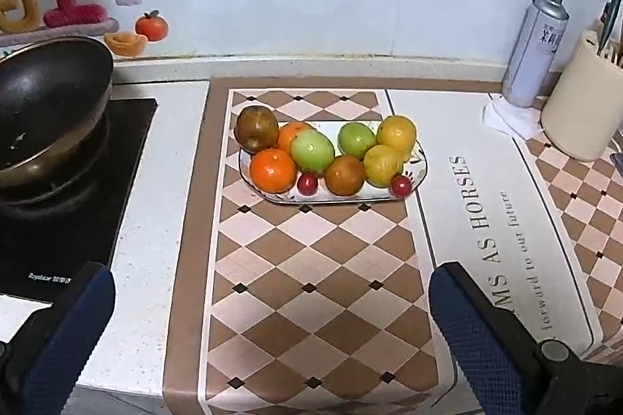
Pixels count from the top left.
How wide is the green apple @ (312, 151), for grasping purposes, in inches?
About 2.3 inches, judging by the image.
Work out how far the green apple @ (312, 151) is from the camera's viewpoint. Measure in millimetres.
Roughly 527 millimetres.
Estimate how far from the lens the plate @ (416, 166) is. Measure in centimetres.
It's about 57.5 centimetres away.
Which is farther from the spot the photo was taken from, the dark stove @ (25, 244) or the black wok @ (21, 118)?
I think the black wok.
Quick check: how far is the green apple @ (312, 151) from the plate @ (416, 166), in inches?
Around 6.7 inches, point to point.
